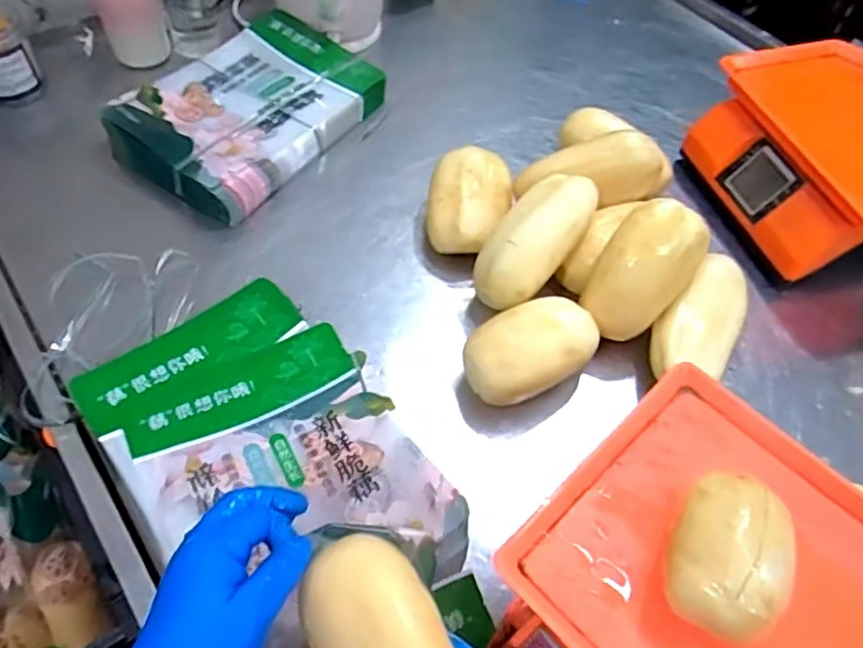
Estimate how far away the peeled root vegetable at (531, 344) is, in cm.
63.1
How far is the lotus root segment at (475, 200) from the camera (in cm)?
72.9
